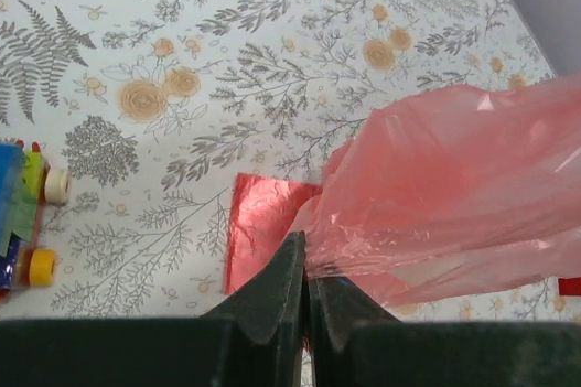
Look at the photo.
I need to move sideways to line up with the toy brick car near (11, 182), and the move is 169 mm left.
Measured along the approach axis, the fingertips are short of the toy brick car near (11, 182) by 77 mm.
